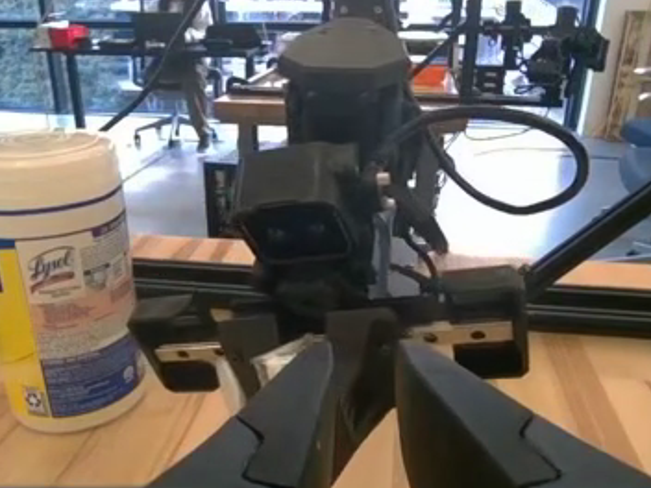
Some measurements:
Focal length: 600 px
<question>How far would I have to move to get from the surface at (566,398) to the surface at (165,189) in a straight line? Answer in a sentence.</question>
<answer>They're about 332.8 cm apart.</answer>
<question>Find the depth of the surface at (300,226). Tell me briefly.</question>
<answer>Roughly 24.9 cm.</answer>
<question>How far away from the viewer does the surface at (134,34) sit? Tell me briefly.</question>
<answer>Around 410.9 cm.</answer>
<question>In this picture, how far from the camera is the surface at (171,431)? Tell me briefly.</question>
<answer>45.8 cm, roughly.</answer>
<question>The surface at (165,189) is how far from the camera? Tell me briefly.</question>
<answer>Somewhere near 359.0 cm.</answer>
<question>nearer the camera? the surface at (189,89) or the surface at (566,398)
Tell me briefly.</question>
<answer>Should be the surface at (566,398).</answer>
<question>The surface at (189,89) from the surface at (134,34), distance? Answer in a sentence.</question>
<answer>I get 58.6 cm.</answer>
